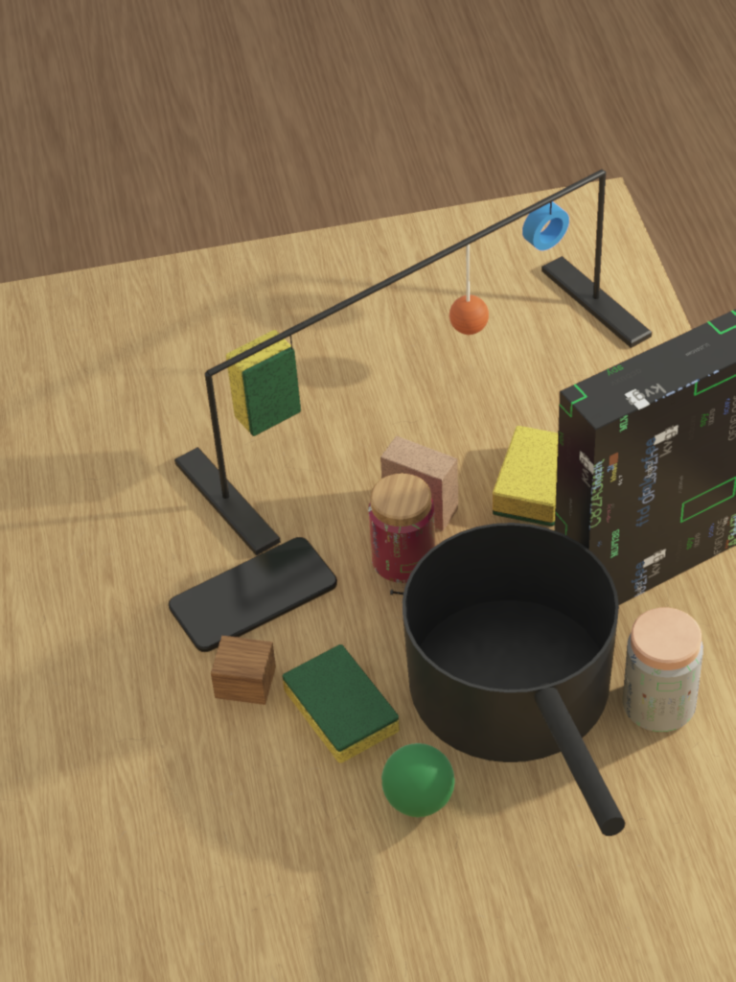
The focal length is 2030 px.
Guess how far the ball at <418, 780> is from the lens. About 1.82 m.
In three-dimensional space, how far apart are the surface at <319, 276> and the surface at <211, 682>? About 0.59 m.
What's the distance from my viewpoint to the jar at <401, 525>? About 1.98 m.
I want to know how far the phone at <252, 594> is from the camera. About 2.04 m.
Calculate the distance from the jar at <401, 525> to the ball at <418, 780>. About 0.28 m.
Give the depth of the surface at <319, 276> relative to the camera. About 2.36 m.
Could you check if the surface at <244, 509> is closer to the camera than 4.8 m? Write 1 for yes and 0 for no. 1
